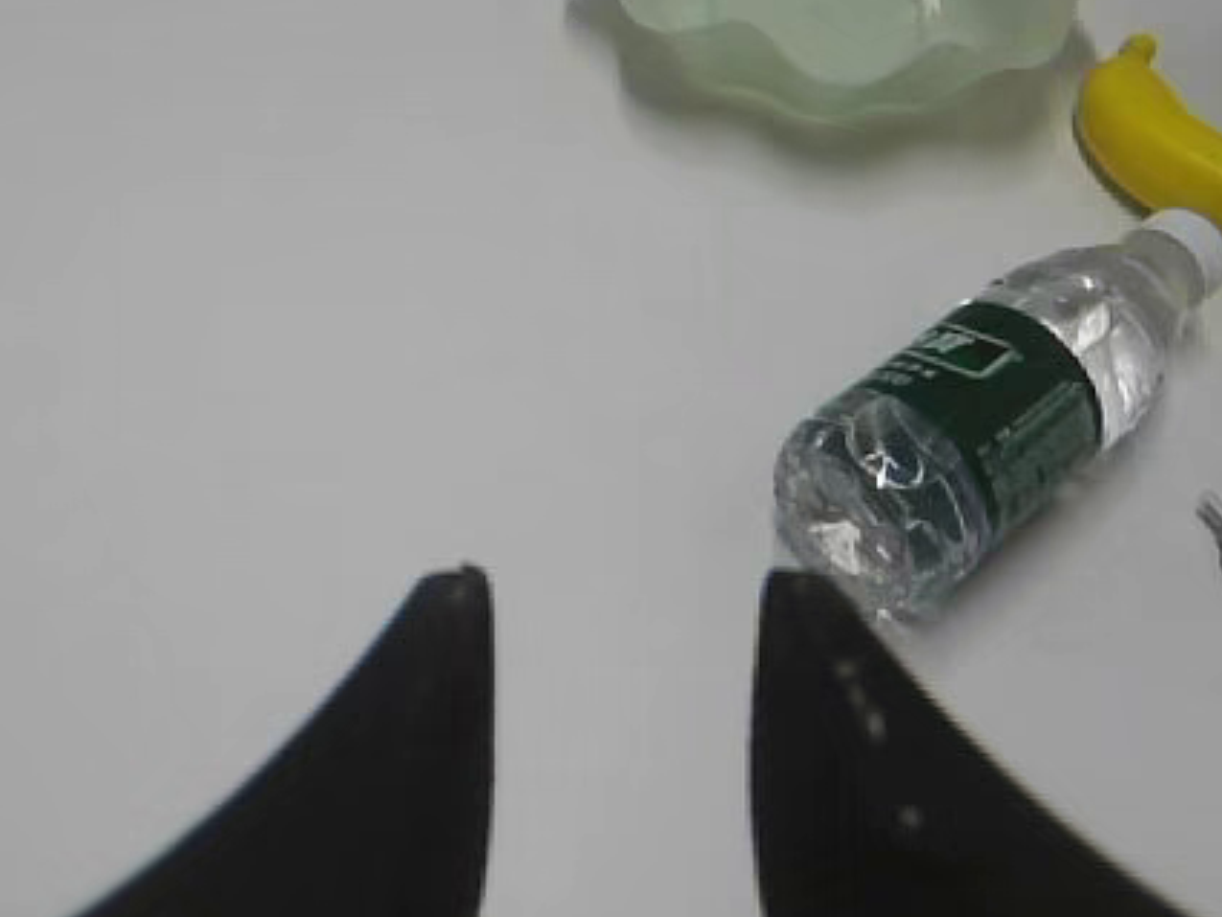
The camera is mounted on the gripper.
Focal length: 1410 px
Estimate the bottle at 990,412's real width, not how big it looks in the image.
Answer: about 5.7 cm
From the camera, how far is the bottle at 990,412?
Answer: about 37.8 cm
